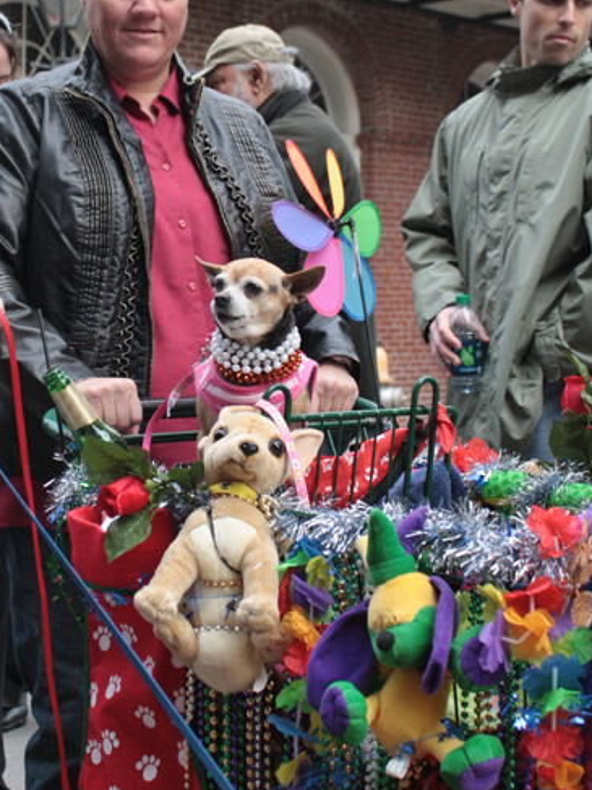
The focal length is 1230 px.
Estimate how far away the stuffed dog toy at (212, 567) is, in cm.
159.9
